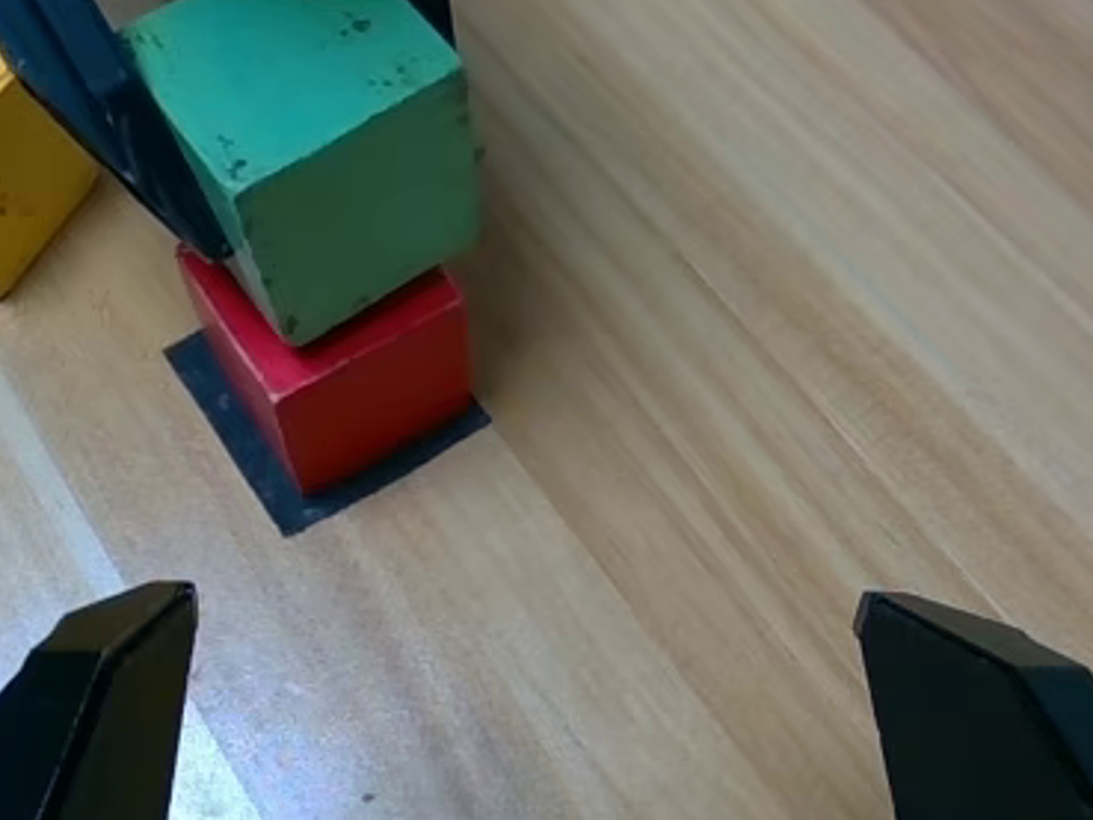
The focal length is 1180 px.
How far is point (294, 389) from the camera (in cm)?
20.6
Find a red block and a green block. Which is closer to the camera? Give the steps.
Red block: at (342, 401), depth: about 21.7 cm
Green block: at (309, 90), depth: about 17.3 cm
Comparison: 17.3 < 21.7
Answer: green block
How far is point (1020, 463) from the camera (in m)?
0.235
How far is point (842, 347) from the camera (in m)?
0.247
